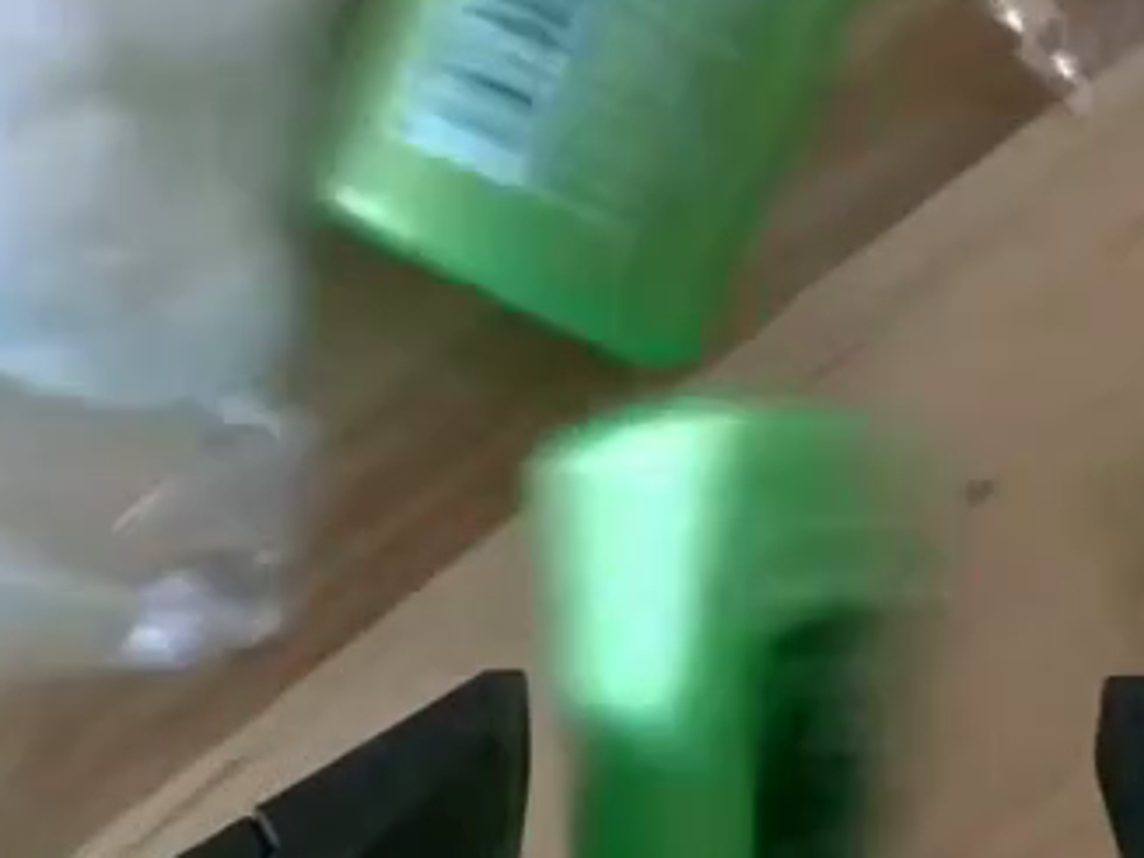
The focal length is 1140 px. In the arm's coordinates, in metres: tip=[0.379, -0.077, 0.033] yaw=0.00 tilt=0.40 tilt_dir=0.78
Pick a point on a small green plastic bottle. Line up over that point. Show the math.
Small green plastic bottle: at (718, 765)
Going straight down, the gripper lands at: (811, 729)
Offset right in the image ≈ -0.012 m
Offset up in the image ≈ 0.000 m
Image right, in the arm's axes = (cos(yaw), sin(yaw)) = (cos(0.00), sin(0.00)) = (1.000, 0.000)
Image up, in the arm's axes = (-sin(yaw), cos(yaw)) = (0.000, 1.000)
Move = offset right * image right + offset up * image up = -0.012 * (1.000, 0.000) + 0.000 * (0.000, 1.000) = (-0.012, 0.000) m
Goal = tip + move = (0.379, -0.077) + (-0.012, 0.000) = (0.367, -0.077) m
Length of the move = sqrt((-0.012)^2 + 0.000^2) = 0.012 m
Already lined up (within 0.02 m)? 0.012 < 0.02, so yes
